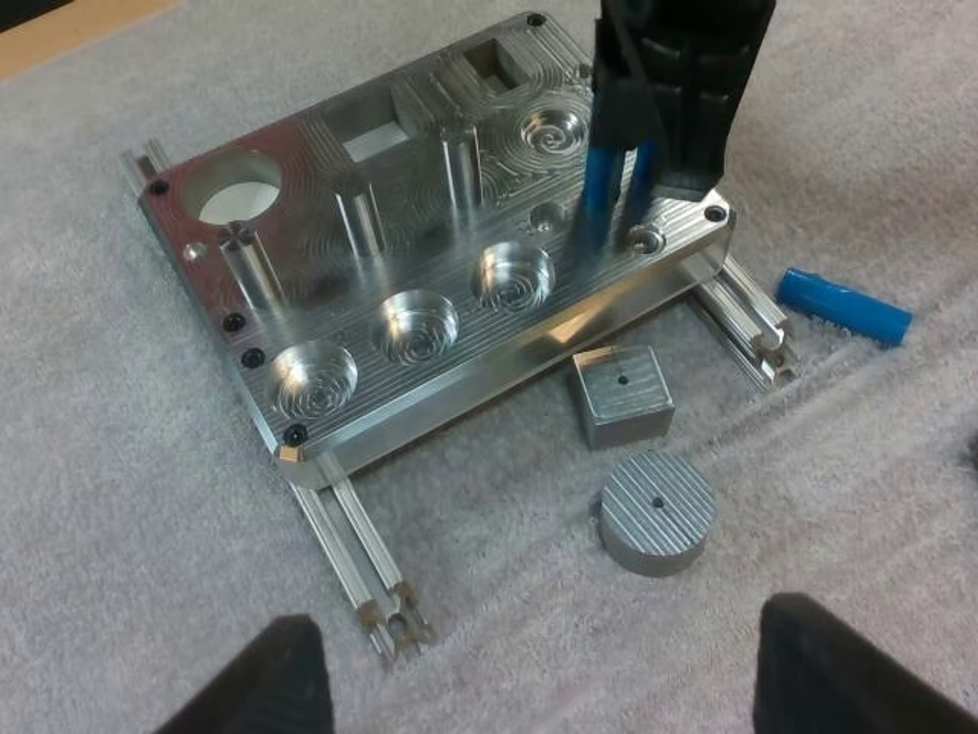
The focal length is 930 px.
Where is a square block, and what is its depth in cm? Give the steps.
Position in the image: (622, 392)
Edge pixels: (611, 346), (633, 440)
Apparent span = sqrt((633 - 611)^2 + (440 - 346)^2) = 97 px
Actual span: about 4.6 cm
Depth = focal length * actual span / apparent span = 930 * 4.6 / 97 = 44.1 cm
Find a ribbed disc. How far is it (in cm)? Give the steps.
Position in the image: (654, 511)
Edge pixels: (635, 573), (674, 455)
Apparent span = sqrt((674 - 635)^2 + (573 - 455)^2) = 124 px
Actual span: about 5.5 cm
Depth = focal length * actual span / apparent span = 930 * 5.5 / 124 = 41.2 cm
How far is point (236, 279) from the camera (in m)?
0.419
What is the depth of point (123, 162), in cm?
52.6
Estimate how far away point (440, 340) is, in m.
0.424
